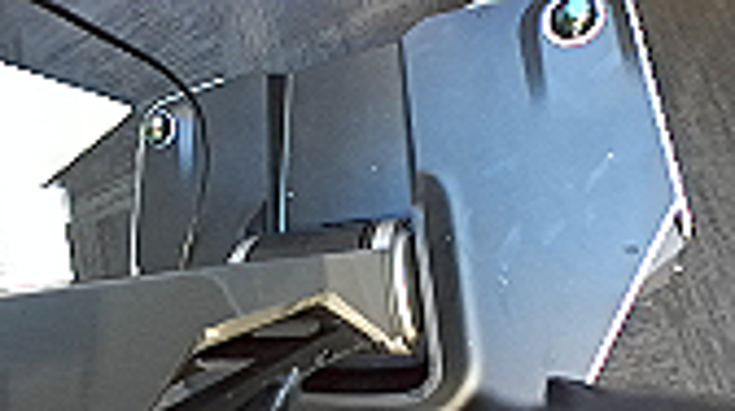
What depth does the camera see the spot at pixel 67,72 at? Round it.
Roughly 106 centimetres from the viewpoint.
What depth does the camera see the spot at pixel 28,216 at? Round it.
Roughly 95 centimetres from the viewpoint.
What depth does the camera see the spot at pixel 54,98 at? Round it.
Roughly 75 centimetres from the viewpoint.
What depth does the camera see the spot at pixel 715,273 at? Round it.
Roughly 55 centimetres from the viewpoint.
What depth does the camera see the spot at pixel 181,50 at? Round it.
Roughly 92 centimetres from the viewpoint.
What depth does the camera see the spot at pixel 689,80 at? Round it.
Roughly 57 centimetres from the viewpoint.
